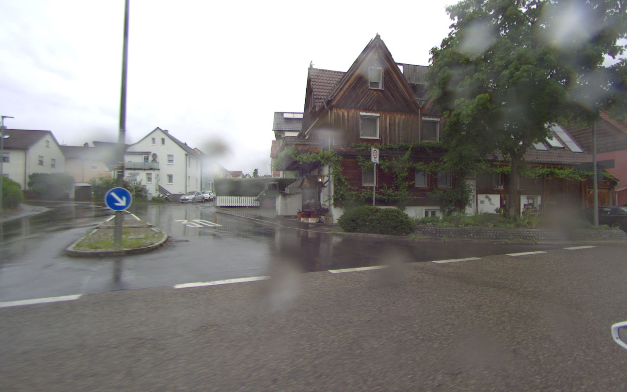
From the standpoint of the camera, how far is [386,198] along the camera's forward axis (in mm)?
17500

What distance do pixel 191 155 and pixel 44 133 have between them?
20866 mm

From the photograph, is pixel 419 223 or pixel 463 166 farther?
pixel 463 166

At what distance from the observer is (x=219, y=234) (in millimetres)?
27819

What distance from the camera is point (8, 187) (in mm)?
22847

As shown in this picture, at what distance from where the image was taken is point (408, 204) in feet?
59.4

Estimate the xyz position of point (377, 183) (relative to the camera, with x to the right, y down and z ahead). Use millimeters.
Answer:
(3400, -793, 17562)

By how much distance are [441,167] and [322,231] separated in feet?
24.9

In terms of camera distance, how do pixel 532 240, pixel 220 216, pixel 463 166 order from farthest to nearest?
pixel 220 216, pixel 463 166, pixel 532 240

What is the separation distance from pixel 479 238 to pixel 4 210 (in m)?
27.0

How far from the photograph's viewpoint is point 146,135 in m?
45.5

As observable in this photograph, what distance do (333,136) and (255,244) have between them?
48.5 feet

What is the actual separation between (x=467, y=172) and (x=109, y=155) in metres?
63.1

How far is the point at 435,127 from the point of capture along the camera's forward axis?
18664 millimetres

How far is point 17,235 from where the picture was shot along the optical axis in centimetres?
2461

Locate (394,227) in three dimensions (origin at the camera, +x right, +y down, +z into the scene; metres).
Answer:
(3.06, 1.08, 12.49)

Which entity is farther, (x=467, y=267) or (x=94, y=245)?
(x=94, y=245)

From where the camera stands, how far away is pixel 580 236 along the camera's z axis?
474 inches

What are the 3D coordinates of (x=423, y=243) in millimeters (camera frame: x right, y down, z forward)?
(4146, 1675, 12373)

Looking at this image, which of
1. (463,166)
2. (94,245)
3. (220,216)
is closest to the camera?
(94,245)

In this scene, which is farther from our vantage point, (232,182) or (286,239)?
(232,182)

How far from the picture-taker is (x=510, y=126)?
13.8 m

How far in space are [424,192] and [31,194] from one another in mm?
48208
